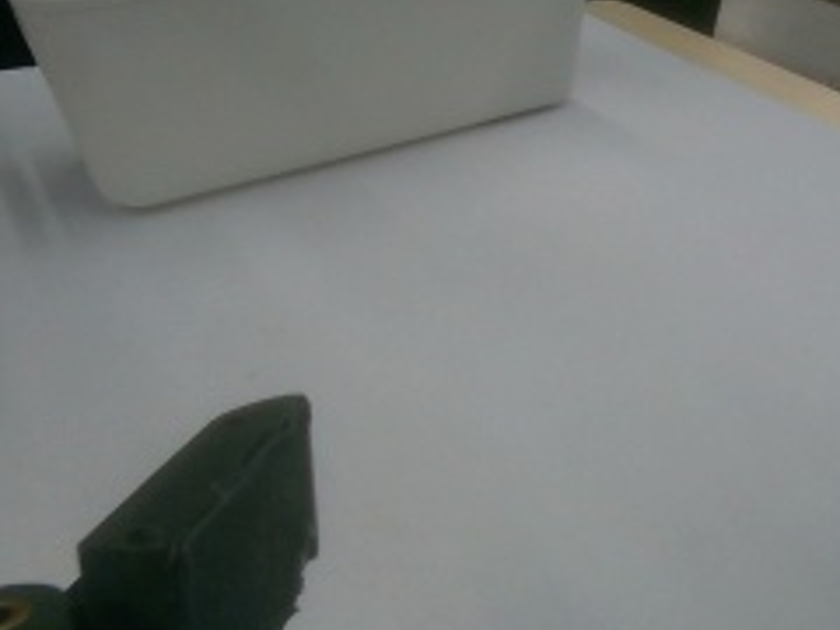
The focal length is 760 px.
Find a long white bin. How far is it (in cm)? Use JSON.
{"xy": [232, 75], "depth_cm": 32.9}
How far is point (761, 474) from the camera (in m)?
0.25
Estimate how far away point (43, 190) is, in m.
0.36
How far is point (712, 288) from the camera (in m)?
0.32
